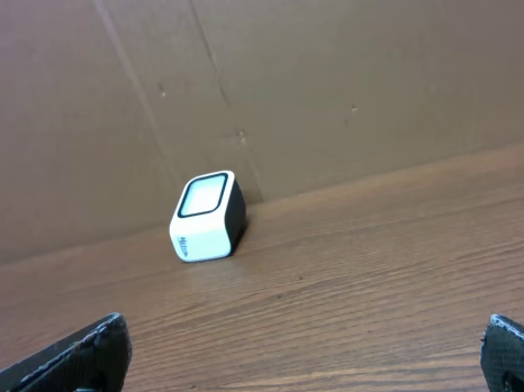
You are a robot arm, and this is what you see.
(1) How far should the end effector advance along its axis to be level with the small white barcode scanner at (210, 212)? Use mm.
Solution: 390 millimeters forward.
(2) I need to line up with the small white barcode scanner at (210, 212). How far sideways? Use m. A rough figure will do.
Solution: 0.13 meters to the left or so.
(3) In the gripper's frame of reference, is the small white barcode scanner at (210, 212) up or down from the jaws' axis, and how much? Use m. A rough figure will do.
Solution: The gripper should go 0.16 meters down.
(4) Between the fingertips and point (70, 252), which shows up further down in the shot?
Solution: In the shot, the fingertips appear further down.
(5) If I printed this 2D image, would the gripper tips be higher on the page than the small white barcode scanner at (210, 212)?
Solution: No.
